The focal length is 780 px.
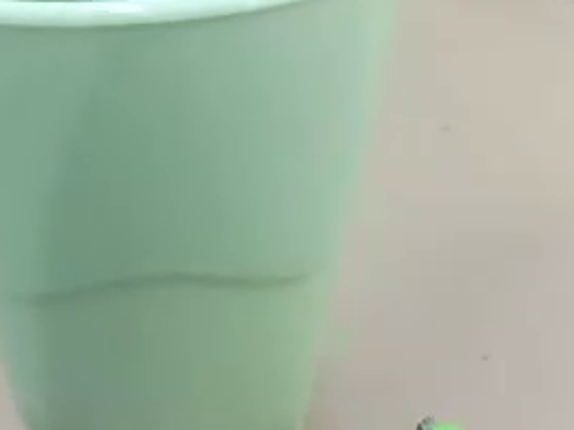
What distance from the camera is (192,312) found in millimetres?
120

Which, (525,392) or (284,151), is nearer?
(284,151)

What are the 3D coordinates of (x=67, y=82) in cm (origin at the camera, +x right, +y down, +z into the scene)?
(-2.6, -1.6, 9.1)

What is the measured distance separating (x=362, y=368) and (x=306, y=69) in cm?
17.0

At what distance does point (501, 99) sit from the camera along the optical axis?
405 millimetres

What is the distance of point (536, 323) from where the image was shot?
0.28m

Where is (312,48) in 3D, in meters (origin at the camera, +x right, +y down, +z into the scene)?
(0.004, -0.021, 0.100)

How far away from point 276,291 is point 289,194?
20mm

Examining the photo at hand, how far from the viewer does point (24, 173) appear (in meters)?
0.10

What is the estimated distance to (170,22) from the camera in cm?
8.7

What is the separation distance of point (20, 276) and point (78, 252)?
0.01 metres

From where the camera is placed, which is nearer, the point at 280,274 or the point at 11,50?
the point at 11,50

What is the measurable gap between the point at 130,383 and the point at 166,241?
0.03 metres

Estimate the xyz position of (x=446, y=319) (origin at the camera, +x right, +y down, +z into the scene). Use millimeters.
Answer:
(57, 37, 275)

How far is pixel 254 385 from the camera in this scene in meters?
0.14

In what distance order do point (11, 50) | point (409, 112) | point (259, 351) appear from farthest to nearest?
point (409, 112)
point (259, 351)
point (11, 50)

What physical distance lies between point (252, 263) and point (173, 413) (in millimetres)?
37

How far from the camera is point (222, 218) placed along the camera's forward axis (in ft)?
0.36

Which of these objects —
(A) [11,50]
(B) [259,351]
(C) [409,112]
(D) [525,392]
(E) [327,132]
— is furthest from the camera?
(C) [409,112]

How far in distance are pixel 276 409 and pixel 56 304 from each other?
0.06 meters

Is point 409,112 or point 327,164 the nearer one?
point 327,164

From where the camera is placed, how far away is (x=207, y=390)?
0.442ft

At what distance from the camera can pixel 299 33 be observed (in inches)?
3.80
